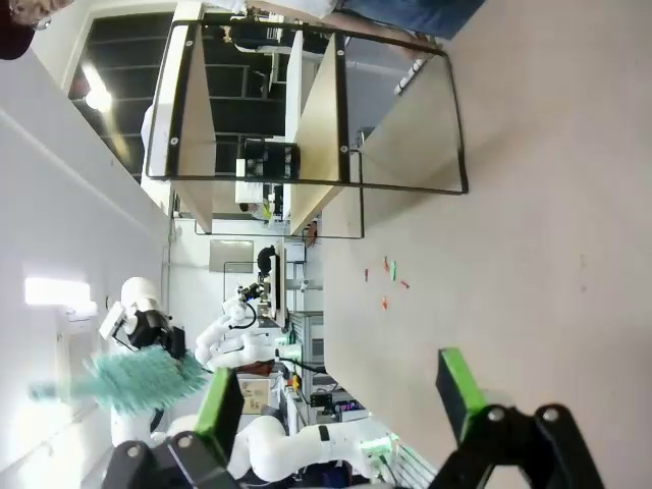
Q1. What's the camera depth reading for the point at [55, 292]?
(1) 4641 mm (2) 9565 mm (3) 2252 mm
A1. 3

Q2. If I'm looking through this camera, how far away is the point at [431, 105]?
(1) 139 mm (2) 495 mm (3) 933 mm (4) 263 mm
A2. 2

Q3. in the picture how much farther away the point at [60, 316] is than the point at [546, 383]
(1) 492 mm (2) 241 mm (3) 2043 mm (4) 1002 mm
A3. 3

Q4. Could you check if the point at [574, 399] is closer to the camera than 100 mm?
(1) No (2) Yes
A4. 1

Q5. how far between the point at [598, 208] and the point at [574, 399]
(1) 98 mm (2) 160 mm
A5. 2

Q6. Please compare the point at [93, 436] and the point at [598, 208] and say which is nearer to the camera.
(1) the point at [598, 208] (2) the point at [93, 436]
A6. 1

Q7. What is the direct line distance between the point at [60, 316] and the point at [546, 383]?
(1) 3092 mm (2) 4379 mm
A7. 1

